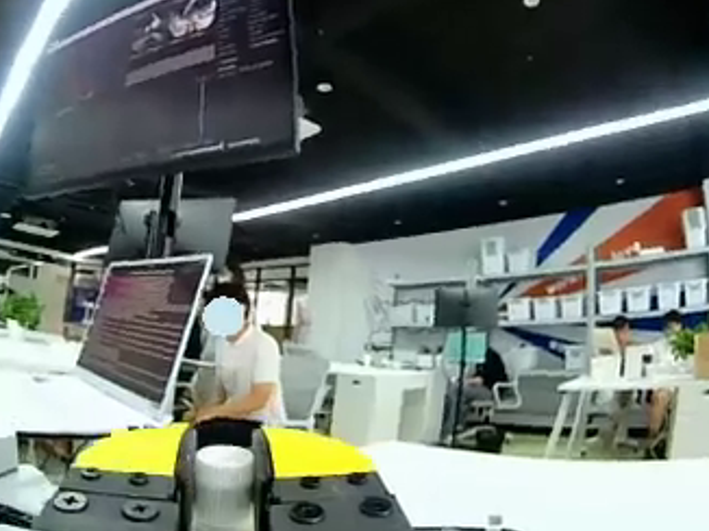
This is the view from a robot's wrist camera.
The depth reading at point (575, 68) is 2.89m.
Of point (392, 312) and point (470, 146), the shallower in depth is point (470, 146).
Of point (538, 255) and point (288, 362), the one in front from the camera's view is point (288, 362).
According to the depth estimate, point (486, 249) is 5.47m from the camera.
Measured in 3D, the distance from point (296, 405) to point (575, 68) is 2.95m.
